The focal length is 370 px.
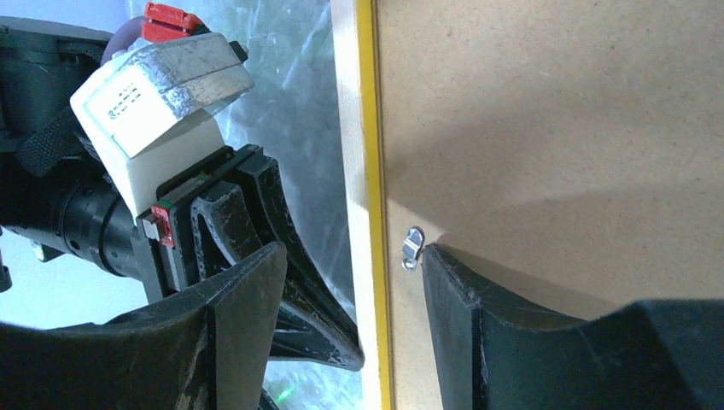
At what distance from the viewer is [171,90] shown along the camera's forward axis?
0.396 feet

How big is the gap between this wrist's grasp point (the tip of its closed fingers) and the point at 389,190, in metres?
0.034

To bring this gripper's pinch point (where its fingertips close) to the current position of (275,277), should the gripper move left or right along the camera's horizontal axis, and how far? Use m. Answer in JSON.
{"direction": "left", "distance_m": 0.027}

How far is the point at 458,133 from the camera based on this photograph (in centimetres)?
13.3

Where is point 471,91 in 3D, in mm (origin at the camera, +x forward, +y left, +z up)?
(125, -35, 38)

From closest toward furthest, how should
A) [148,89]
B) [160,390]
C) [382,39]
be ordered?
[160,390], [148,89], [382,39]

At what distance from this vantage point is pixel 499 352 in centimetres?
6.2

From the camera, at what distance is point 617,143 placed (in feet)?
0.325

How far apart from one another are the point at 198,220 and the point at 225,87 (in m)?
0.055

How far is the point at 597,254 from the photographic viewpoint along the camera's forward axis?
0.112m

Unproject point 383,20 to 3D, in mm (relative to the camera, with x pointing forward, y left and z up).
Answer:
(142, -6, 70)

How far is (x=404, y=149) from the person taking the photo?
6.07 inches

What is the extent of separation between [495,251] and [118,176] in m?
0.146

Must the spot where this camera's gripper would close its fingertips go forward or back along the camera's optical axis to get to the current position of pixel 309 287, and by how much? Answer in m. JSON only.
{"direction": "forward", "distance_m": 0.043}

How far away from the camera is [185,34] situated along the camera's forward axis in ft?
0.437

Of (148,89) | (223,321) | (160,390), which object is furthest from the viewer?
(148,89)

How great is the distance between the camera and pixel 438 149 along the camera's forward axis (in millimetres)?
142

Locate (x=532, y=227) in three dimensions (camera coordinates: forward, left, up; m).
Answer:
(0.124, -0.055, -0.008)

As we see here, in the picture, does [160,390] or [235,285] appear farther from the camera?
[235,285]

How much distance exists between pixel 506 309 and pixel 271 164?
0.139 metres

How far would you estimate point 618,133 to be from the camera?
99 millimetres

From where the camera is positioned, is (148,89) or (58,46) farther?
(58,46)

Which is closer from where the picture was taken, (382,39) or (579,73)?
(579,73)

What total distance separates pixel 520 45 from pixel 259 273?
0.104 m

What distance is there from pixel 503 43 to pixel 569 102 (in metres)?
0.027

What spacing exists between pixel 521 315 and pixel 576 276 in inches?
2.25

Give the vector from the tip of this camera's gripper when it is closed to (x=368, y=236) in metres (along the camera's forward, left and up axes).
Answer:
(0.031, -0.006, 0.003)
